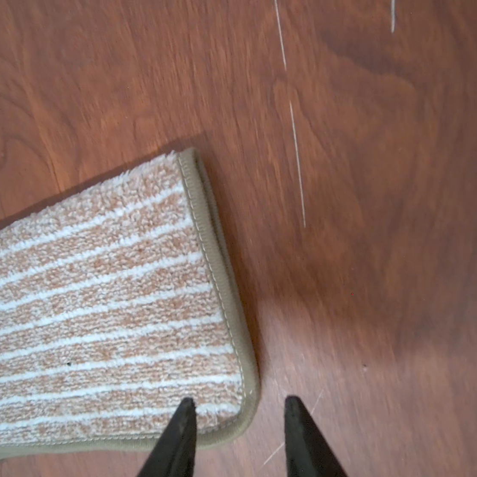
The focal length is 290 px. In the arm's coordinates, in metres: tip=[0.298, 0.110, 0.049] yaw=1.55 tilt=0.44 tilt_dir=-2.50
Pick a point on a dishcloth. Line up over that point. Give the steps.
Dishcloth: pixel (60, 319)
Going straight down, the gripper lands at: (272, 359)
Offset right in the picture ~ -0.115 m
Offset up in the picture ~ 0.009 m
Picture right, in the arm's axes = (cos(yaw), sin(yaw)) = (cos(1.55), sin(1.55)) = (0.021, 1.000)
Picture up, in the arm's axes = (-sin(yaw), cos(yaw)) = (-1.000, 0.021)
Move = offset right * picture right + offset up * picture up = -0.115 * (0.021, 1.000) + 0.009 * (-1.000, 0.021) = (-0.011, -0.115) m
Goal = tip + move = (0.298, 0.110) + (-0.011, -0.115) = (0.287, -0.005) m
Length of the move = sqrt((-0.011)**2 + (-0.115)**2) = 0.116 m
Already lined up (within 0.02 m)? 0.116 >= 0.02, so no
